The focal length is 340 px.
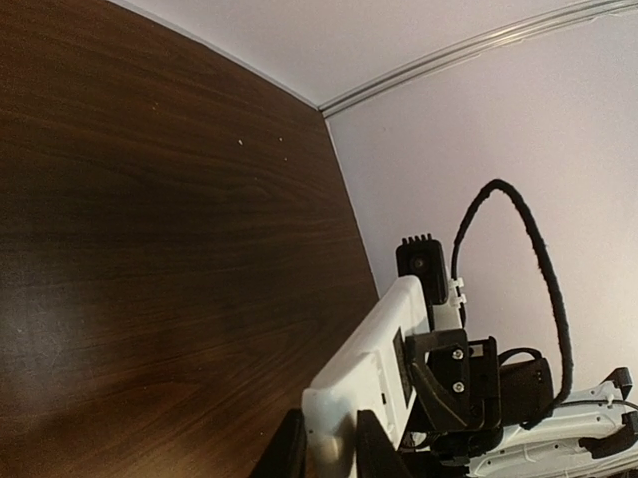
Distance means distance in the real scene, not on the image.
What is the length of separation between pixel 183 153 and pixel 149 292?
0.519 feet

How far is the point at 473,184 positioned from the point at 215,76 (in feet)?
1.744

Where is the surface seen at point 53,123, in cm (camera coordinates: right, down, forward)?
(-21.8, -9.6, 20.8)

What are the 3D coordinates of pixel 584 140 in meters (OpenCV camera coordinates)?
(0.550, -0.211, 0.532)

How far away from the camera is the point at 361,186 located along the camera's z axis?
29.85 inches

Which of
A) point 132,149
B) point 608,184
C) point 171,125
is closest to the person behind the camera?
point 132,149

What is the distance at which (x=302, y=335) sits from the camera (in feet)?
1.372

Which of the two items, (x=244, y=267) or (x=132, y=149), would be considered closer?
(x=132, y=149)

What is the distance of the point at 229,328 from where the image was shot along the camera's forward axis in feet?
1.052

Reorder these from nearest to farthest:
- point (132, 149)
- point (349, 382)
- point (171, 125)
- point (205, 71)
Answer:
1. point (349, 382)
2. point (132, 149)
3. point (171, 125)
4. point (205, 71)

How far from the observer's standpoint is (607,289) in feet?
1.675

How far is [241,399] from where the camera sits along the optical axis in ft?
0.984

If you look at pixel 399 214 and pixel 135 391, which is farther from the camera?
pixel 399 214

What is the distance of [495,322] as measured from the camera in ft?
2.059

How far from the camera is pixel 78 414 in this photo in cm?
16.7

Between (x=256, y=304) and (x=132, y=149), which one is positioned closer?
(x=132, y=149)

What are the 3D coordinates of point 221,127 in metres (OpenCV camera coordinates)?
(-0.125, -0.143, 0.406)

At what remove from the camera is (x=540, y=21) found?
1.748ft

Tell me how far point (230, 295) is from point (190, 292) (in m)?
0.051

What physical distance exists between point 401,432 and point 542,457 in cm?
42.0

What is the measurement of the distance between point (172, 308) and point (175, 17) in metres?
0.401

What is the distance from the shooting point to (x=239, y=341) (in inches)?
12.81

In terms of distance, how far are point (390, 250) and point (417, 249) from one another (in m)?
0.495
